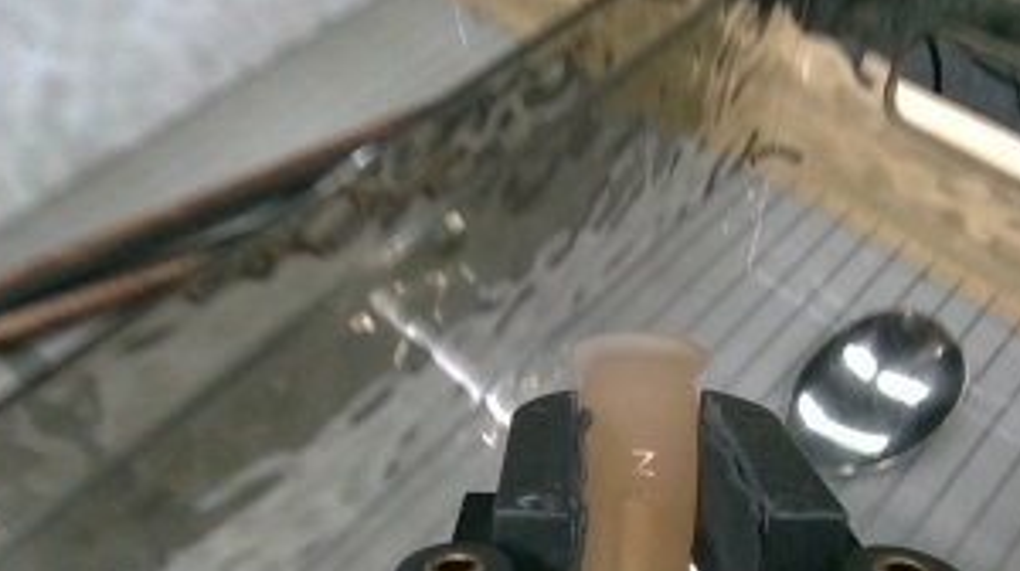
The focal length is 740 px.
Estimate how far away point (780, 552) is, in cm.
6.8
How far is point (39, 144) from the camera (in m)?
0.255
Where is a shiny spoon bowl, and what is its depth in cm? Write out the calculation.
Pixel: (878, 395)
Edges: (831, 337), (916, 439)
Size in pixels = sqrt((916 - 831)^2 + (439 - 337)^2) = 133 px
Physical size: about 3.3 cm
Depth = focal length * physical size / size in pixels = 740 * 3.3 / 133 = 18.4 cm
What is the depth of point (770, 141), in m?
0.246
